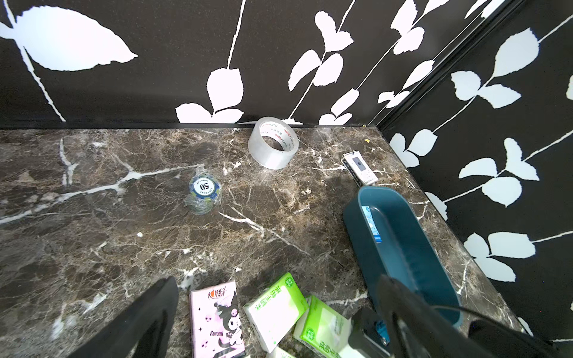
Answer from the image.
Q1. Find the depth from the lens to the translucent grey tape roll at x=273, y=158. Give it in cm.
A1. 40 centimetres

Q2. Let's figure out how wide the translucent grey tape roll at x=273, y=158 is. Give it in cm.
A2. 9 centimetres

